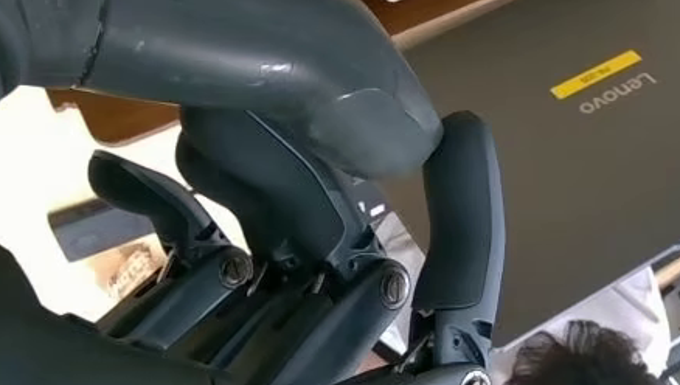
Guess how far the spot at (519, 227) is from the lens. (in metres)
0.408 metres
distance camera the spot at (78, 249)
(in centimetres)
51.9 centimetres
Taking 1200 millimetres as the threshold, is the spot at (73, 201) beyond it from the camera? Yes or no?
no
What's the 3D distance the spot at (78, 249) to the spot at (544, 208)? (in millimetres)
339 millimetres
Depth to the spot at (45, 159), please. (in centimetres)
45.8 centimetres
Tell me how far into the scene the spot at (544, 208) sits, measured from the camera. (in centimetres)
41.3 centimetres
